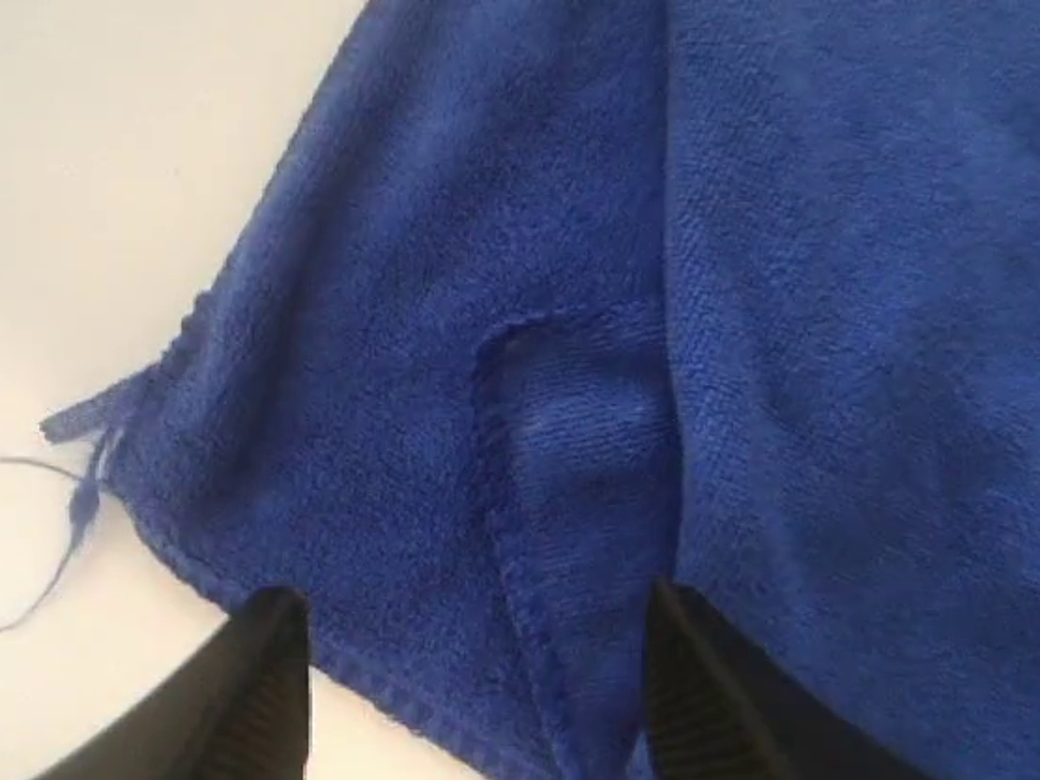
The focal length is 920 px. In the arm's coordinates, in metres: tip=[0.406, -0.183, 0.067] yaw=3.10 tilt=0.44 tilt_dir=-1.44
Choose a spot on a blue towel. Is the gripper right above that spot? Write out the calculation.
Blue towel: pixel (601, 298)
Spot straight below the gripper: (490, 609)
Error right in the image ~ 0.019 m
Error up in the image ~ 0.055 m
Image right, in the arm's axes = (cos(yaw), sin(yaw)) = (cos(3.10), sin(3.10)) = (-0.999, 0.042)
Image up, in the arm's axes = (-sin(yaw), cos(yaw)) = (-0.042, -0.999)
Move = error right * image right + error up * image up = 0.019 * (-0.999, 0.042) + 0.055 * (-0.042, -0.999) = (-0.021, -0.054) m
Goal = tip + move = (0.406, -0.183) + (-0.021, -0.054) = (0.385, -0.237) m
Length of the move = sqrt((-0.021)**2 + (-0.054)**2) = 0.058 m
Lined up (within 0.02 m)? 0.058 >= 0.02, so no
